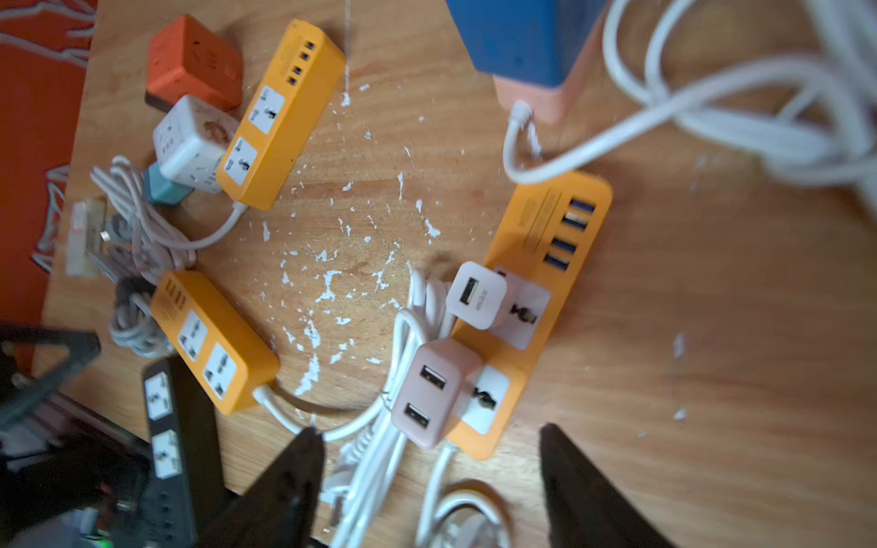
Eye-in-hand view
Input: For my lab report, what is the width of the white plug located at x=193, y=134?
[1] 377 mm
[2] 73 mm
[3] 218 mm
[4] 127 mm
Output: 2
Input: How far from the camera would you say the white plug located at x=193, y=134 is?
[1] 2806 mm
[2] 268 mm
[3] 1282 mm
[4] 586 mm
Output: 2
